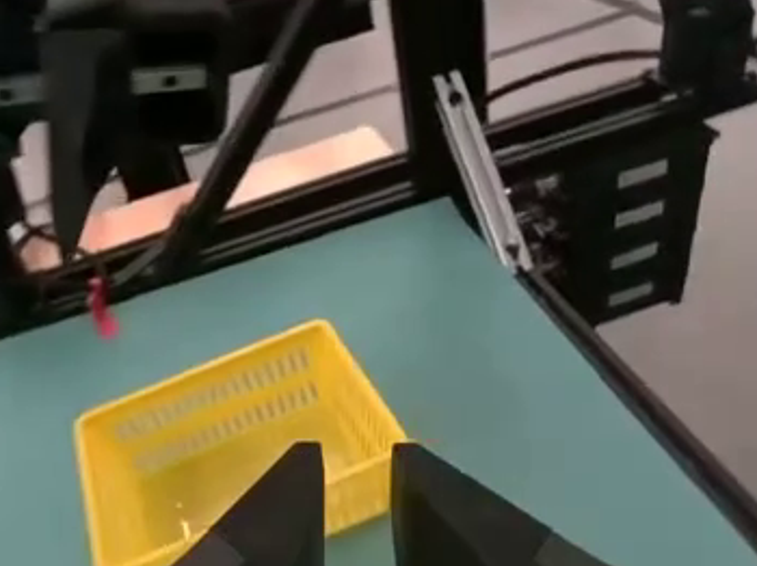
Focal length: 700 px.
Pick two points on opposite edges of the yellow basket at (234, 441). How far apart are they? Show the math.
Physical size ≈ 15.0 cm
Opposite edges: (88, 521), (383, 403)
Size in the image = √((383 − 88)² + (521 − 403)²) = 318 px
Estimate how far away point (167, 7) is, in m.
0.25
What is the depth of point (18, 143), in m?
0.27
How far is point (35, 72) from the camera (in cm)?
25.3
